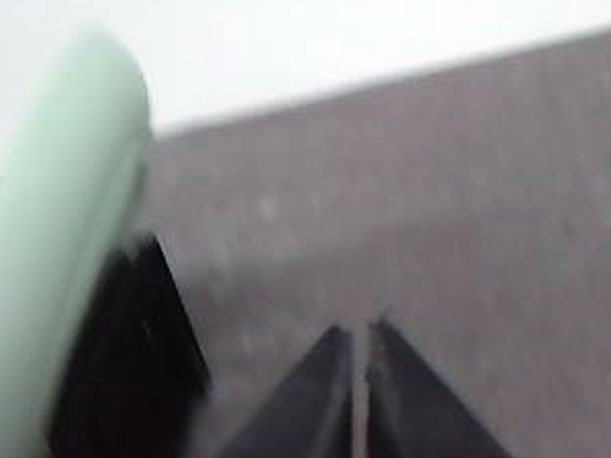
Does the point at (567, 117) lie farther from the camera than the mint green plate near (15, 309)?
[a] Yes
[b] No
[a]
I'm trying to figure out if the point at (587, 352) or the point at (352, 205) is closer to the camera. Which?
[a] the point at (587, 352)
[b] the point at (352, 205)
[a]
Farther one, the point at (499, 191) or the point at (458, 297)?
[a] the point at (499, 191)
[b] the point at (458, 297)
[a]
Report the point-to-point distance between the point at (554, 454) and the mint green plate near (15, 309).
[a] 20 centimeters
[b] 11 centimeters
[a]
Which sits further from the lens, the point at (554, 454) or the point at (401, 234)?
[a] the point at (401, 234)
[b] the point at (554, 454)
[a]
